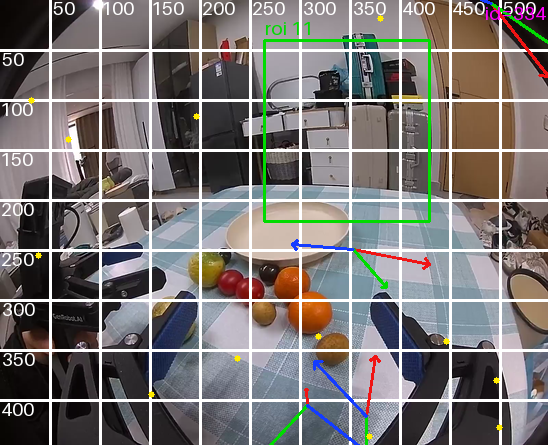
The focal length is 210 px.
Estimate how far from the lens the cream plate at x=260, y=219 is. 16 in
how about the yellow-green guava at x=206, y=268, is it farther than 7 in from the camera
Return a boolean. true
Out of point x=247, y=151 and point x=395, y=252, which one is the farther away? point x=247, y=151
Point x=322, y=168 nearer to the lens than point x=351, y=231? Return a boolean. false
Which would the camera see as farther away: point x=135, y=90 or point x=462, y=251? point x=135, y=90
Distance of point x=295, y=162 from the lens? 73 in
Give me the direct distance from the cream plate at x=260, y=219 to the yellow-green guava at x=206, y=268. 8 in
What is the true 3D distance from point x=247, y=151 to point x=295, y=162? 20 in
